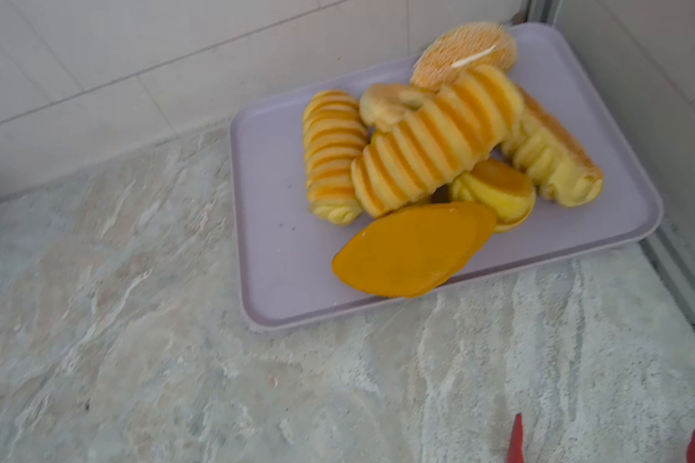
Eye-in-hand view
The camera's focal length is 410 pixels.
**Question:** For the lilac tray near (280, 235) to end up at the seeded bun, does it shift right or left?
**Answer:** right

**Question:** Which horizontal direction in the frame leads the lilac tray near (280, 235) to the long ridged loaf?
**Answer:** right

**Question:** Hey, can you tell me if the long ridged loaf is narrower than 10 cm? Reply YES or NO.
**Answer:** YES

